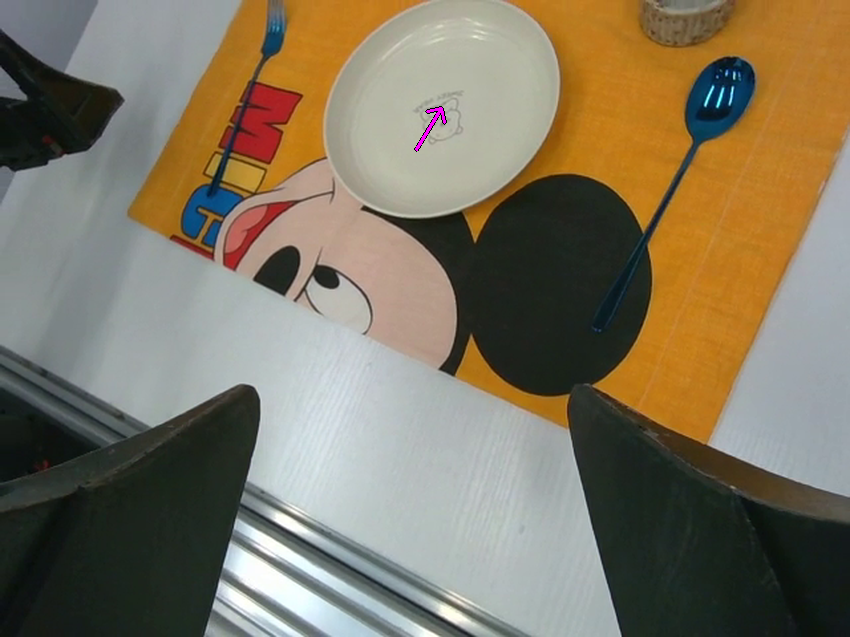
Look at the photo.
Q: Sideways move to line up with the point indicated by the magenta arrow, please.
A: right: 1.9 cm
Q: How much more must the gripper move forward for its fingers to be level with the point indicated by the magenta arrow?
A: about 34.1 cm
